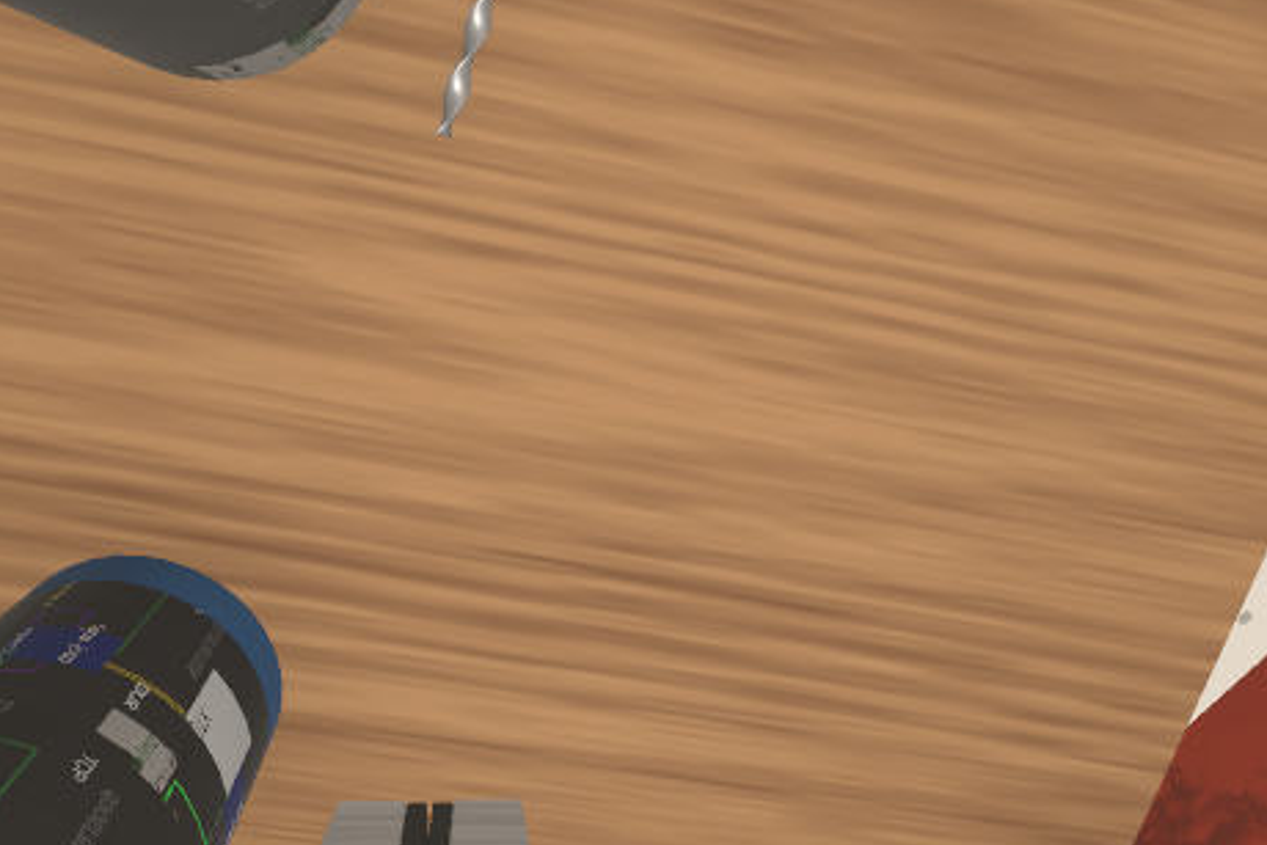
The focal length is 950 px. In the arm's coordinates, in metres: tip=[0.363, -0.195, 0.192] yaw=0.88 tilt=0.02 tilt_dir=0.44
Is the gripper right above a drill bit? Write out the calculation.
Drill bit: pixel (483, 6)
Where the gripper would land: (455, 557)
Offset right in the picture ≈ 0.007 m
Offset up in the picture ≈ 0.107 m
Picture right, in the arm's axes = (cos(yaw), sin(yaw)) = (cos(0.88), sin(0.88)) = (0.637, 0.771)
Picture up, in the arm's axes = (-sin(yaw), cos(yaw)) = (-0.771, 0.637)
Move = offset right × picture right + offset up × picture up = 0.007 × (0.637, 0.771) + 0.107 × (-0.771, 0.637) = (-0.078, 0.074) m
New position = tip + move = (0.363, -0.195) + (-0.078, 0.074) = (0.285, -0.121) m
Length of the move = √((-0.078)² + 0.074²) = 0.108 m
Lined up (within 0.02 m)? 0.108 ≥ 0.02, so no
